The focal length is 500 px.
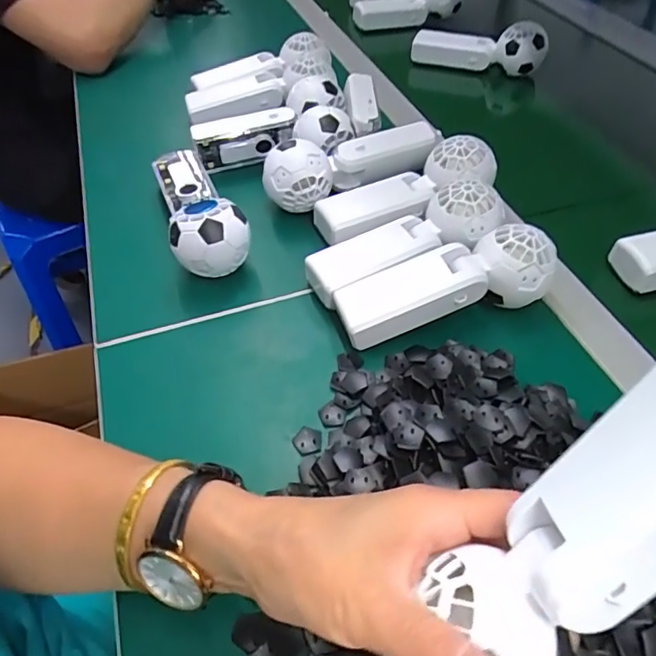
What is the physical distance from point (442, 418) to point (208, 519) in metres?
0.16

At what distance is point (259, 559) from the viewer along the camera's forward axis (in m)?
0.20

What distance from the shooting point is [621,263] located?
16.94 inches

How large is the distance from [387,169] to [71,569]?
0.40 meters

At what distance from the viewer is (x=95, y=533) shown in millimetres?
239

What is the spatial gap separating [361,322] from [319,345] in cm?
5.0

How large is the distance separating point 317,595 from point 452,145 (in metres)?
0.39

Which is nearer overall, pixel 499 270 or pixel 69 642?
pixel 69 642

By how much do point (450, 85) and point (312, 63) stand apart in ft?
0.83

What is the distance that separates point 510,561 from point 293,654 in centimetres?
13.4

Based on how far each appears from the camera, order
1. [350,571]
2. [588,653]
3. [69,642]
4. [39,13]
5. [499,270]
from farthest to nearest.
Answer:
1. [39,13]
2. [499,270]
3. [69,642]
4. [588,653]
5. [350,571]

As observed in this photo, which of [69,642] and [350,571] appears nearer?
[350,571]

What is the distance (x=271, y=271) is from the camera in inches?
20.12

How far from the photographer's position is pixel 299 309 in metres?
0.41

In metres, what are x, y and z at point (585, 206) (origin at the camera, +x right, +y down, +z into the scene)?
(0.259, -0.123, 0.509)

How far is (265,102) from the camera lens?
58.3cm

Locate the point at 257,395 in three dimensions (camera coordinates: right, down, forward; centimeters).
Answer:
(-5.1, 4.9, 36.3)

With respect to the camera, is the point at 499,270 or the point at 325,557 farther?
the point at 499,270

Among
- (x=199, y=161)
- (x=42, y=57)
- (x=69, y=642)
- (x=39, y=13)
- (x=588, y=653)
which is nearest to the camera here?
(x=588, y=653)

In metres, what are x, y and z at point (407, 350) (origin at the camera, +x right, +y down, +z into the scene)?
(0.059, 0.017, 0.379)

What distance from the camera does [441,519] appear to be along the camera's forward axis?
19.9cm

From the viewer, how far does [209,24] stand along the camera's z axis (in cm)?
78.2

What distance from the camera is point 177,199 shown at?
46.0 centimetres
